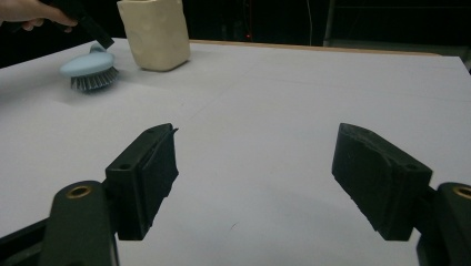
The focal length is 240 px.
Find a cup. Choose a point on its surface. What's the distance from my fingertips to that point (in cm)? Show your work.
Where the fingertips would meet: pixel (254, 146), depth ≈ 11.2 cm
Cup: pixel (152, 18), depth ≈ 35.1 cm
Ahead = object depth - fingertip depth = 35.1 - 11.2 = 23.9 cm
Right of the fingertips ≈ -12.9 cm
Down from the fingertips ≈ -17.5 cm
Total distance = √(ahead² + right² + down²) = √(23.9² + (-12.9)² + (-17.5)²) = 32.3 cm
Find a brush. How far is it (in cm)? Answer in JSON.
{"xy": [90, 70], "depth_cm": 32.5}
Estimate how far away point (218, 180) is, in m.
0.189
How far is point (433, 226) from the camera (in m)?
0.062
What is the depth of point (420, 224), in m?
0.066
